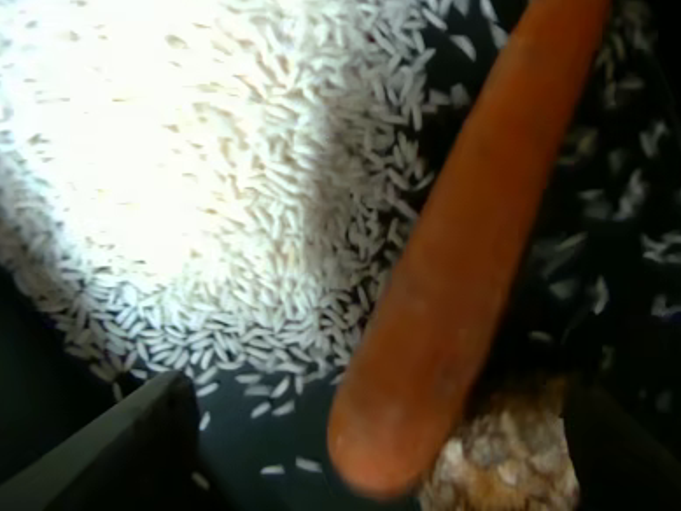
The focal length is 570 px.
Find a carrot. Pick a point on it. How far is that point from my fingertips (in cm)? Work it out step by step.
Where the fingertips would meet: at (376, 398), depth ≈ 9.5 cm
Carrot: at (419, 359), depth ≈ 12.8 cm
Forward = object depth − fingertip depth = 12.8 − 9.5 = 3.3 cm
Right of the fingertips ≈ 0.9 cm
Down from the fingertips ≈ 0.3 cm
Total distance = √(forward² + right² + down²) = √(3.3² + 0.9² + 0.3²) = 3.4 cm
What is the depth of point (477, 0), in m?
0.132
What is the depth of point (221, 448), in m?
0.158
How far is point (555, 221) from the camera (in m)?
0.148
